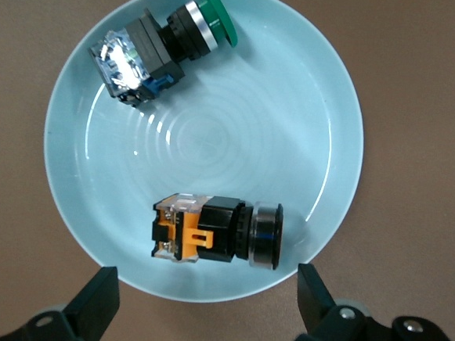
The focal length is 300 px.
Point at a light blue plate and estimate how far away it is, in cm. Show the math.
Position in the image: (260, 123)
Edges: (45, 142), (362, 142)
Size in the image = 362 - 45 = 317 px
True size ≈ 18.1 cm
Distance from the camera = focal length × true size / size in the image = 300 × 18.1 / 317 = 17.1 cm
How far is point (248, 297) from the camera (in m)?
0.18
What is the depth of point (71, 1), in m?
0.20
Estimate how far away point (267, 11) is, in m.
0.17
